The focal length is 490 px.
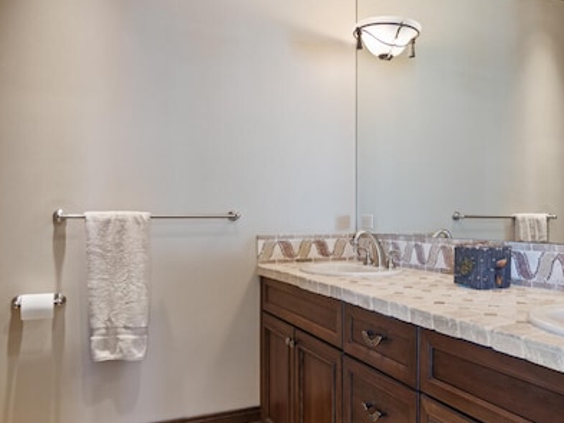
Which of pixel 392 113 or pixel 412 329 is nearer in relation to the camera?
pixel 412 329

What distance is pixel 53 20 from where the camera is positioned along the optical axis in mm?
2070

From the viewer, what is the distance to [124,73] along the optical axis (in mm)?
2152

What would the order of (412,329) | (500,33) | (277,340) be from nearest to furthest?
(412,329), (500,33), (277,340)

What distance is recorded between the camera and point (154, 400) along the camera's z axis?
2164mm

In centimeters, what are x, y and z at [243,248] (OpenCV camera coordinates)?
(-17, 17, 230)

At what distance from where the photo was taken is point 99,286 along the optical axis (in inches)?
79.0

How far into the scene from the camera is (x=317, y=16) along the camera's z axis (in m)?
2.45

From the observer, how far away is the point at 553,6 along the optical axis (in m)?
1.52

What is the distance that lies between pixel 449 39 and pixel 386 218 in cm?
85

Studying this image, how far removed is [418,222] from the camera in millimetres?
2173

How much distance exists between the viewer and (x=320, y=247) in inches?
95.0

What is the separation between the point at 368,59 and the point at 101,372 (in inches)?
73.5

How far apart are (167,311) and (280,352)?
0.52 metres

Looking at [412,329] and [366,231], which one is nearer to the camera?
[412,329]

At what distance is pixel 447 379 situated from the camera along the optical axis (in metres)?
1.06

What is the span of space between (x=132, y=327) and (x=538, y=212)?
1572mm

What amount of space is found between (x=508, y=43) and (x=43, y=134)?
5.87ft

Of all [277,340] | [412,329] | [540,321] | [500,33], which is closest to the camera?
[540,321]

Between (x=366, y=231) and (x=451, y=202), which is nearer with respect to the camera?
(x=451, y=202)

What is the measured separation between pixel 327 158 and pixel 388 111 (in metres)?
0.37

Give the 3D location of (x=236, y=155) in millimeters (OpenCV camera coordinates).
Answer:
(-201, -253, 2296)

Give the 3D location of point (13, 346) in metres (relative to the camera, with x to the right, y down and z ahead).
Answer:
(-1.02, 0.52, 2.01)
